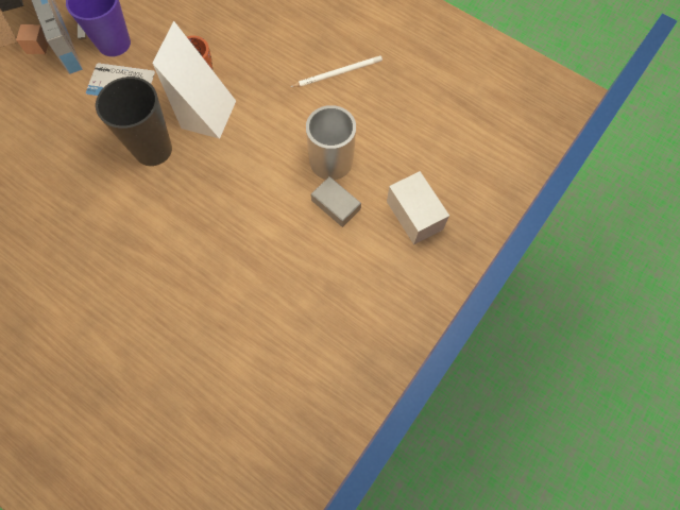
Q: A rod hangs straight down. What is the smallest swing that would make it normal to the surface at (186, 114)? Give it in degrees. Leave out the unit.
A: 90
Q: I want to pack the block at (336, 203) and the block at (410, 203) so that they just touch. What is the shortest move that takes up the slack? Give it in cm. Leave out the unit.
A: 4
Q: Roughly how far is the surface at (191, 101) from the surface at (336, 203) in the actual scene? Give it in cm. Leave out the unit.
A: 22
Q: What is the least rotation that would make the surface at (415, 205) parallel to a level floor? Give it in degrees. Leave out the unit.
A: 0
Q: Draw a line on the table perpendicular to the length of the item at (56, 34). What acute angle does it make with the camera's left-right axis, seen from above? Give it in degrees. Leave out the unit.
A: 27
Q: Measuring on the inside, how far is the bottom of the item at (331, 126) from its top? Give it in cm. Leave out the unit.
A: 8
